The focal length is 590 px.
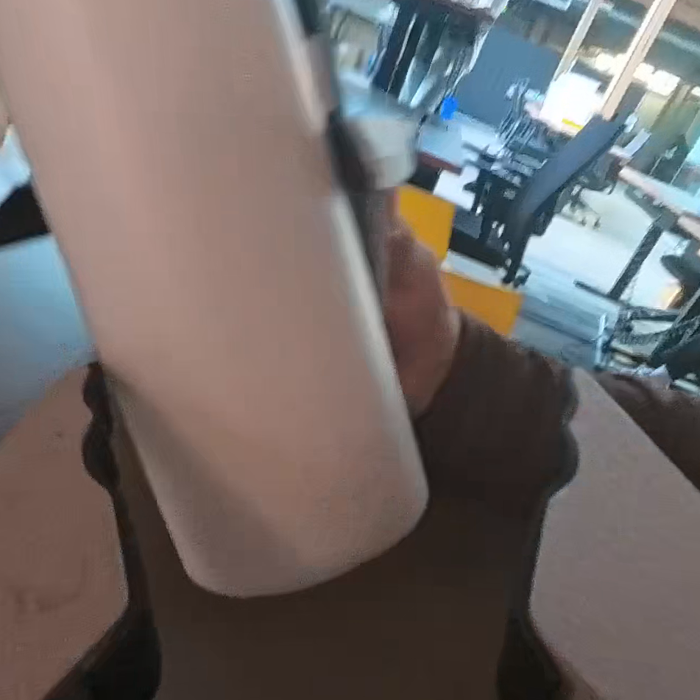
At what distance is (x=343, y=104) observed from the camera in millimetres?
171

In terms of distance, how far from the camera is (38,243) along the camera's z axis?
17.82 inches

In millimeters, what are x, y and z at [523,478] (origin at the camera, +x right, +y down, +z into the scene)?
(101, 77, 344)

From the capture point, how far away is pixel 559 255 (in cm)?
478.1

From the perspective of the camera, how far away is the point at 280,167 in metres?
0.131

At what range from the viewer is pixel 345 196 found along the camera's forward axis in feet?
0.488

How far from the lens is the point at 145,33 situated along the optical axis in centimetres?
11.9

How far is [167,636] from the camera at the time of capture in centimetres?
21.9

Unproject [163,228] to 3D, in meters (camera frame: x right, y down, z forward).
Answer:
(-0.039, -0.024, 0.125)

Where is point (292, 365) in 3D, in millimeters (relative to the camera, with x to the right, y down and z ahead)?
(-13, 4, 133)

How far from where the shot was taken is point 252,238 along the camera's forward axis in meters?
0.128

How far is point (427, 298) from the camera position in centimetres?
26.8
